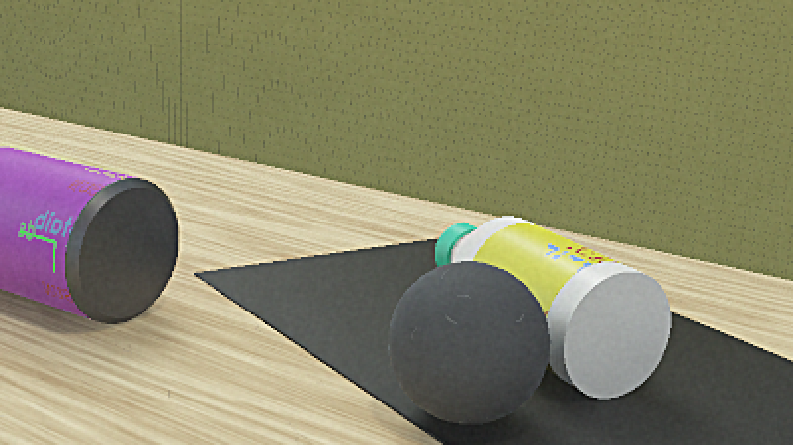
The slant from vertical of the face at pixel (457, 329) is 28 degrees.
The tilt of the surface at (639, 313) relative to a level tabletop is 90 degrees.
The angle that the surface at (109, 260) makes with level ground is 90 degrees.
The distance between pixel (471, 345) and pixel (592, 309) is 7 cm.
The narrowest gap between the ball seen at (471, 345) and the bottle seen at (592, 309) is 1 cm.
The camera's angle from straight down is 75 degrees.
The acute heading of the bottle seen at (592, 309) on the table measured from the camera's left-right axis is 63 degrees.
